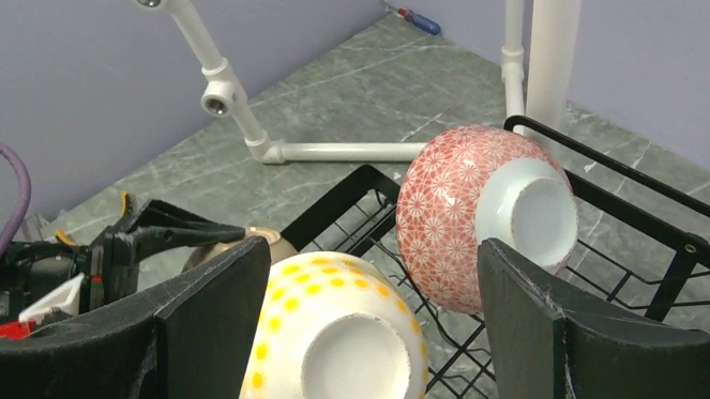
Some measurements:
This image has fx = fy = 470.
How far forward of the tool tip is the pink-patterned bowl near (471,197), along the tool axis in millimeters? Number only.
=> 68
Could you work out how far sideways the hand must move to line up with the pink-patterned bowl near (471,197) in millimeters?
=> right: 47
Which way must you shift to be aligned with the yellow-dotted bowl near (333,389): left or right?
=> left
